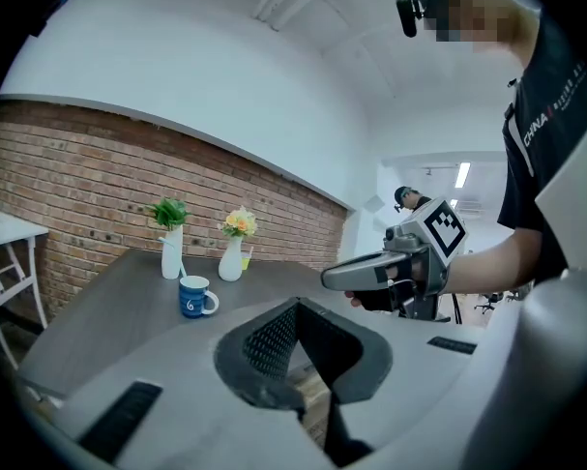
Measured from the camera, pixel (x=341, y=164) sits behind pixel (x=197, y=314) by 1053 millimetres.
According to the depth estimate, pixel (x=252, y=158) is 853 millimetres from the camera.
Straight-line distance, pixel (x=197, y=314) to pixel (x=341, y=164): 1585 millimetres.
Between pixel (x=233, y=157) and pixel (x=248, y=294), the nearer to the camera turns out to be pixel (x=248, y=294).
